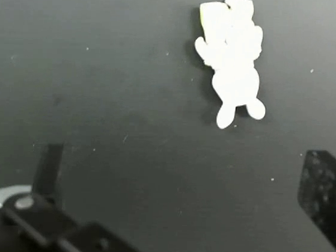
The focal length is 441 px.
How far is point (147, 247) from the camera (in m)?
0.404
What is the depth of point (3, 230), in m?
0.112
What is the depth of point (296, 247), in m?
0.385
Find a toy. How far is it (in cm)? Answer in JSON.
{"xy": [233, 60], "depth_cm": 32.6}
